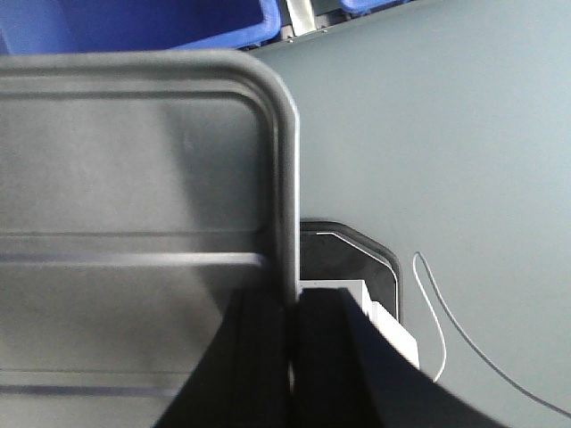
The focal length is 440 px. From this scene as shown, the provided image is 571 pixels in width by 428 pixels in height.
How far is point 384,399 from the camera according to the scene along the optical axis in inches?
2.72

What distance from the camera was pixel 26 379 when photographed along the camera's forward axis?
154mm

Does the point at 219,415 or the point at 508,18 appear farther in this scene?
the point at 508,18

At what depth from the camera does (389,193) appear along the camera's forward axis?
3.123 ft

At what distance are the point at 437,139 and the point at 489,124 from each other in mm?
115

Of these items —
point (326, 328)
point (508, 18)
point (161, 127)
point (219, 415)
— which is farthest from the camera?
point (508, 18)

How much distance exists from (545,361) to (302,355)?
1221mm

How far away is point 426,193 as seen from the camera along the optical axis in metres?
0.939

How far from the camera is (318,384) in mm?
90

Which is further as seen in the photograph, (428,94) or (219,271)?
(428,94)

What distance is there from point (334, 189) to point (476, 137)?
31.9 centimetres

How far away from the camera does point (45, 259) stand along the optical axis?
138 millimetres

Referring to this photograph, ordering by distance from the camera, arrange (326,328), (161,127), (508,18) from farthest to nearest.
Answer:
(508,18)
(161,127)
(326,328)

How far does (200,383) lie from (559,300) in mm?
1177

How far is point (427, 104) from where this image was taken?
0.927 metres

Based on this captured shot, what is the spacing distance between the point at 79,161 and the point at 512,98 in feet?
3.254

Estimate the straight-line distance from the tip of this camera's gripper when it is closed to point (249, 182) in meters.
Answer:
0.037

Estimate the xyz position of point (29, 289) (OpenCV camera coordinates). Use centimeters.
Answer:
(-8.2, 2.9, 14.1)

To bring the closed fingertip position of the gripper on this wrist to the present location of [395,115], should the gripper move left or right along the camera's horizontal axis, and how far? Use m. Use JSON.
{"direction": "right", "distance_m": 0.233}

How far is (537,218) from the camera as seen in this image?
0.991 meters

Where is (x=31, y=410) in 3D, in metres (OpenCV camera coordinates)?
(-0.092, 0.077, 0.159)

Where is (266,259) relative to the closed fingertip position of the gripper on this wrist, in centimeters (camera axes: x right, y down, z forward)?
(-0.6, -1.2, 1.1)

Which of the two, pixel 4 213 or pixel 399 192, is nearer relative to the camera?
pixel 4 213

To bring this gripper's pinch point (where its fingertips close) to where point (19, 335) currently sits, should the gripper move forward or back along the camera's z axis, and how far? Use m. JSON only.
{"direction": "forward", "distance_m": 0.026}

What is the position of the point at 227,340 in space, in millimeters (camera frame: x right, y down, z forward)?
(-11, 25, 79)

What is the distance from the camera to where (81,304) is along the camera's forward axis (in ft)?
0.463

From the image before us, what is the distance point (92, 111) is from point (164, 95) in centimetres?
2.1
